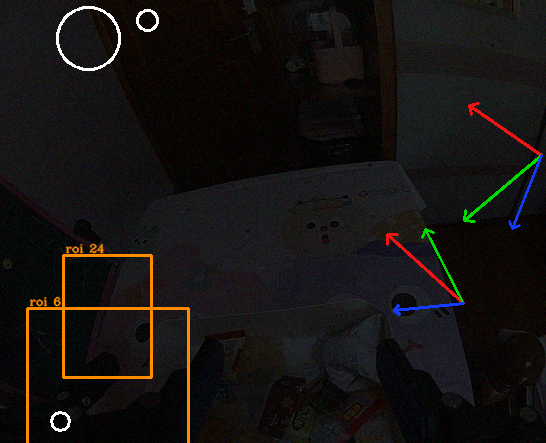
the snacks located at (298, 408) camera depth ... 271 mm.
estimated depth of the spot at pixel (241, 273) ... 500 mm.
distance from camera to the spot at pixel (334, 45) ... 877 mm.
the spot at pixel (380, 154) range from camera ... 1007 mm.
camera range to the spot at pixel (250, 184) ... 686 mm.
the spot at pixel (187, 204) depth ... 697 mm.
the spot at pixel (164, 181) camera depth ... 1784 mm.
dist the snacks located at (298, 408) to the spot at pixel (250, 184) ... 518 mm.
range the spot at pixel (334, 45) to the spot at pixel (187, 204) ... 754 mm.
